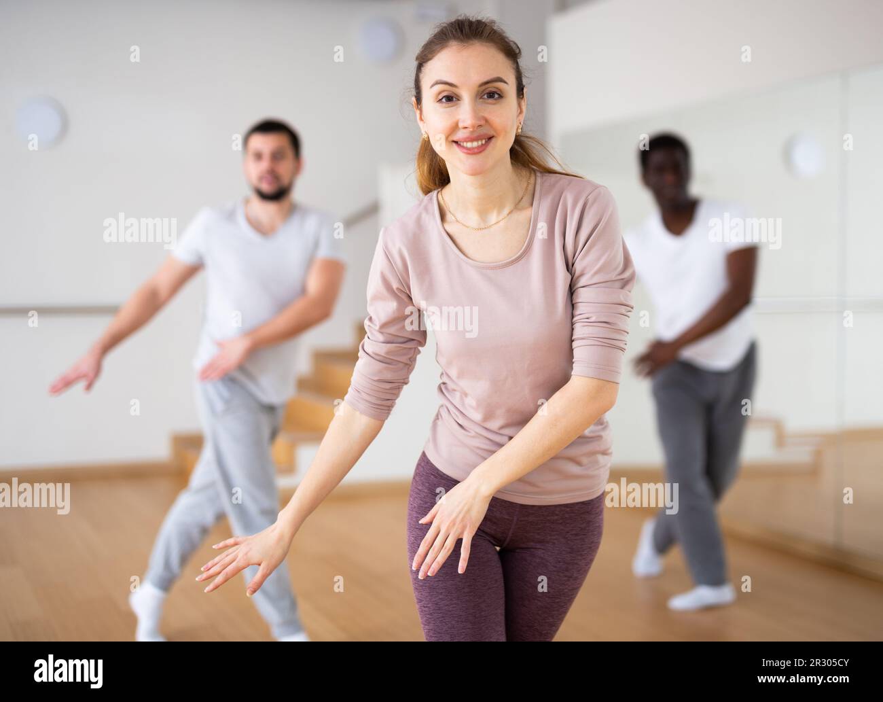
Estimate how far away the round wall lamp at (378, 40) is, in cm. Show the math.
Edge pixels: (381, 17), (381, 64)
Real size ≈ 30.5 cm
Size in the image = 64 − 17 = 47 px
Focal length ≈ 980 px
Depth = focal length × real size ÷ size in the image = 980 × 30.5 ÷ 47 = 636.0 cm
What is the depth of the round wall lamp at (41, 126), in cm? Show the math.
Edge pixels: (41, 96), (41, 149)
Real size ≈ 30.8 cm
Size in the image = 149 − 96 = 53 px
Depth = focal length × real size ÷ size in the image = 980 × 30.8 ÷ 53 = 569.5 cm
